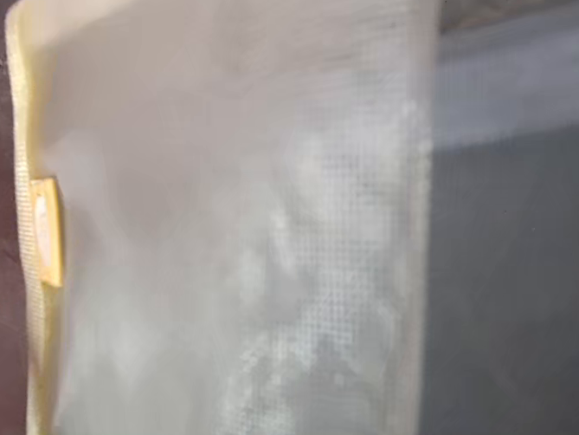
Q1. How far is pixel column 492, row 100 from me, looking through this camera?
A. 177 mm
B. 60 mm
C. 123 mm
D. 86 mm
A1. D

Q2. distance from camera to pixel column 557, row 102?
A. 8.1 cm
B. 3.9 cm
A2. A

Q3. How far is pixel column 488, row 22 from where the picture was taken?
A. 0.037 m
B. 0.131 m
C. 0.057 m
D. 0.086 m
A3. D

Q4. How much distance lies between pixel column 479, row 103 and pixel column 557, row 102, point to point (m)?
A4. 0.010 m

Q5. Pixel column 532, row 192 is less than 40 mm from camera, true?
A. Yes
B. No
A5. B

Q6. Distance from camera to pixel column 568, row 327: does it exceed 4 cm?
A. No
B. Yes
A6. B

